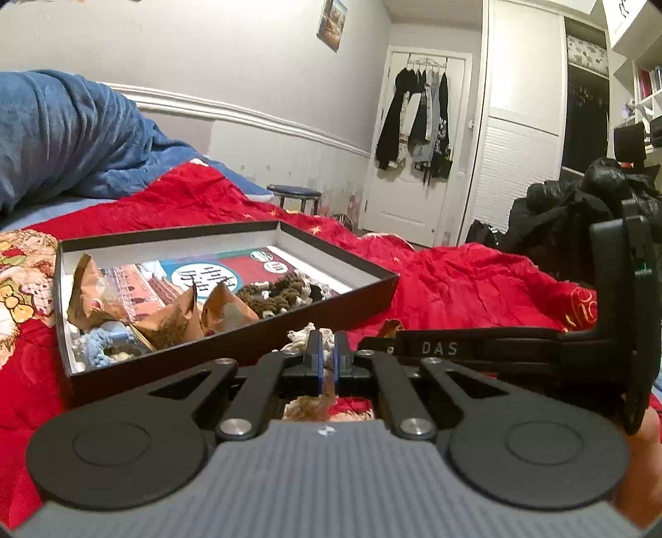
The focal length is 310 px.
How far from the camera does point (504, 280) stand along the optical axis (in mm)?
457

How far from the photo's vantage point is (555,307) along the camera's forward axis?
14.79 inches

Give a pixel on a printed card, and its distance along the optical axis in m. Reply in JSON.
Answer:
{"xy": [206, 277], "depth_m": 0.334}

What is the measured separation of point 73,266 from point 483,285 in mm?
573

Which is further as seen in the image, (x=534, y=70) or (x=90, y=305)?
(x=534, y=70)

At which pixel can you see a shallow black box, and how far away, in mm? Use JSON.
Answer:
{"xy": [231, 347], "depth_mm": 195}

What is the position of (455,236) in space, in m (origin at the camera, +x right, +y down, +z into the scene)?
(1.097, -0.237, 2.481)

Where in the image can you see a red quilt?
(476, 286)

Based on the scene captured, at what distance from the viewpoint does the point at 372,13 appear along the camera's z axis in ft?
7.606

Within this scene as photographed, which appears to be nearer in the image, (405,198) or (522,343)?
(522,343)

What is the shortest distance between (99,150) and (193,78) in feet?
2.771

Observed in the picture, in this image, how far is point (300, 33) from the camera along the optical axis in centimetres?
163.4

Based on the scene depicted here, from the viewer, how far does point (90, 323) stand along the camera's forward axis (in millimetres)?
167

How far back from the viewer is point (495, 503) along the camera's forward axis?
3.4cm

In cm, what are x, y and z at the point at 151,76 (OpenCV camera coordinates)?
(-74.3, -79.0, 96.5)

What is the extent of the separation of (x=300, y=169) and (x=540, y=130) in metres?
1.971

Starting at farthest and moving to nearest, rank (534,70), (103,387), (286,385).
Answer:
(534,70)
(103,387)
(286,385)

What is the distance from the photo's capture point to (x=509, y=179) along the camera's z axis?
6.896ft

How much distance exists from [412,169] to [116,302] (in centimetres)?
324.4

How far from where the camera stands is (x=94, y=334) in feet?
0.520
